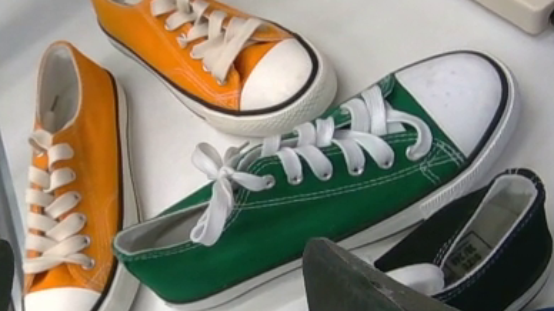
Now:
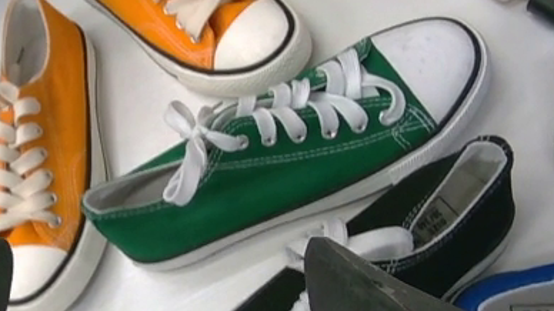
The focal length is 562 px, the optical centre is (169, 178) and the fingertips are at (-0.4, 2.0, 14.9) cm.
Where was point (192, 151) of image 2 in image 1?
[218, 192]
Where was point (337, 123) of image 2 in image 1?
[363, 160]
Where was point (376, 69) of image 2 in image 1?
[401, 104]
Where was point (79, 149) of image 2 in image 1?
[111, 191]
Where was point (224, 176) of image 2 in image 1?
[252, 215]
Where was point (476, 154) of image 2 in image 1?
[506, 187]
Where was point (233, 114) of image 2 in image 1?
[258, 154]
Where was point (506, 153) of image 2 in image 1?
[536, 185]
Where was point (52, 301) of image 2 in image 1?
out of view
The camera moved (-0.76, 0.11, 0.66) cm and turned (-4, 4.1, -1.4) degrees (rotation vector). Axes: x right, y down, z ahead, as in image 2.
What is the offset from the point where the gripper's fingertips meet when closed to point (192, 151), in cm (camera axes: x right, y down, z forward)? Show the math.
Same point in image 1: (218, 192)
Lens distortion: small
With the camera's turn undone = (218, 192) rotated by (4, -4.1, 1.4) degrees = (178, 153)
Parallax in x = 178 - 192 = -14 px
Pixels from centre = 178 - 169 = 9 px
Depth = (focal length * move right - pixels from centre * move ahead) / parallax = (562 * (-0.76) - 9 * 0.66) / (-14) = (-427.12 - 5.94) / (-14) = -433.06 / (-14) = 30.9 cm
Right of the camera = (x - centre x) * depth / focal length = (192 - 169) * 30.9 / 562 = 1.3 cm
Down from the camera = (y - centre y) * depth / focal length = (151 - 178) * 30.9 / 562 = -1.5 cm
From the fingertips = (right, down, depth) - fingertips = (1.3, -1.5, 30.9) - (-0.4, 2.0, 14.9) = (1.7, -3.5, 16.0) cm
If I closed now, would that point be between the fingertips? no
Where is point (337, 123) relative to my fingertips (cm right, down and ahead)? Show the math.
Same point in image 1: (363, 160)
Lens distortion: small
With the camera's turn undone = (363, 160) rotated by (4, -4.1, 1.4) degrees = (321, 126)
Parallax in x = 321 - 337 = -16 px
Pixels from centre = 321 - 169 = 152 px
Depth = (focal length * move right - pixels from centre * move ahead) / parallax = (562 * (-0.76) - 152 * 0.66) / (-16) = (-427.12 - 100.32) / (-16) = -527.44 / (-16) = 33.0 cm
Right of the camera = (x - centre x) * depth / focal length = (337 - 169) * 33.0 / 562 = 9.9 cm
Down from the camera = (y - centre y) * depth / focal length = (123 - 178) * 33.0 / 562 = -3.2 cm
From the fingertips = (right, down, depth) - fingertips = (9.9, -3.2, 33.0) - (-0.4, 2.0, 14.9) = (10.3, -5.2, 18.1) cm
If I closed now, would that point be between the fingertips? no
